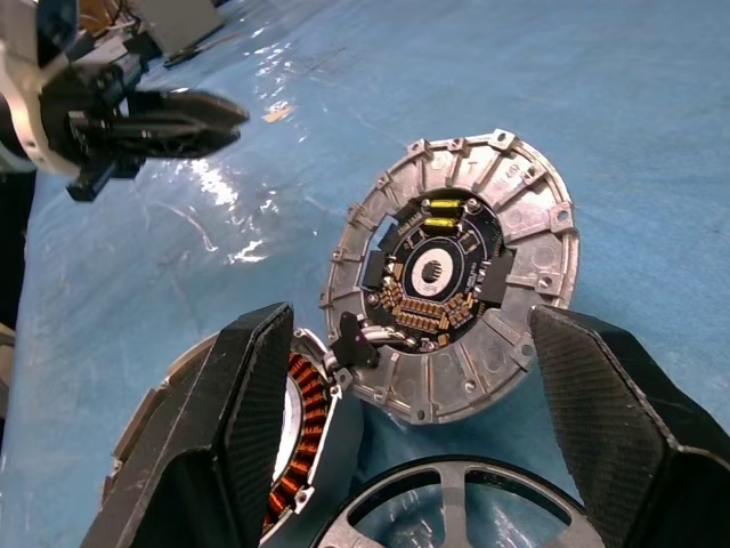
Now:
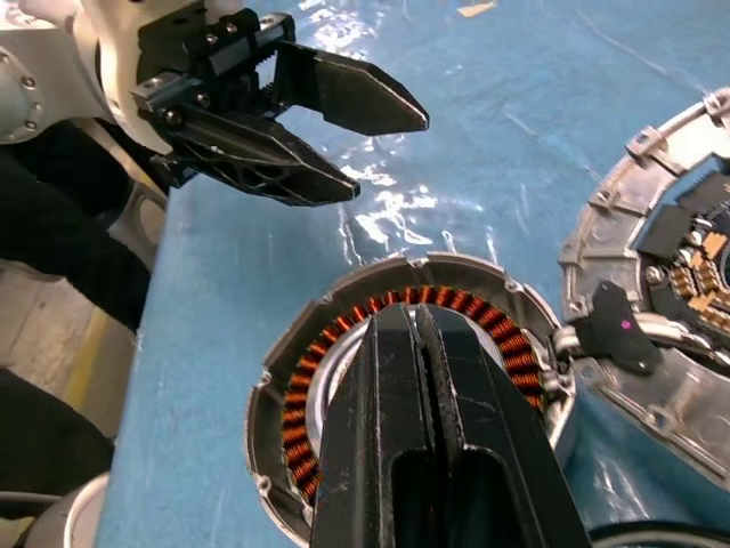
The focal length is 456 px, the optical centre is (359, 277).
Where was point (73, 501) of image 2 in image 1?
out of view
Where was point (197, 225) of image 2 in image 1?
[52, 354]
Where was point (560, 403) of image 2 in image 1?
[324, 406]
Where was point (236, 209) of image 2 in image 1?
[89, 330]
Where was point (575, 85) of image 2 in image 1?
[351, 165]
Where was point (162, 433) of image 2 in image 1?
out of view
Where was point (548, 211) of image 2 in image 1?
hidden
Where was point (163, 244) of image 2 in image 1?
[18, 382]
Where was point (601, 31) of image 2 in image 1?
[365, 121]
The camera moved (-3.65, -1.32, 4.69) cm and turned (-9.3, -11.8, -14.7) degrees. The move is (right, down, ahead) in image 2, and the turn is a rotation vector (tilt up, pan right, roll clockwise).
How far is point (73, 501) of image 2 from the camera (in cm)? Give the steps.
Match in image 1: out of view, so can't triangulate
Estimated depth ≈ 28.3 cm
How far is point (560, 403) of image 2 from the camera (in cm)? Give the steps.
Match in image 1: (324, 406)
Lens distortion: small
Without the rotation = (324, 406) rotated by (9.3, 11.8, 14.7) degrees = (396, 329)
Parallax in x = 396 - 560 = -164 px
Pixels from centre = 396 - 359 = 37 px
Depth = (focal length · move right - pixels from centre · move ahead) / parallax = (456 · (-3.65) - 37 · 4.69) / (-164) = (-1664.4 - 173.53) / (-164) = -1837.93 / (-164) = 11.2 cm
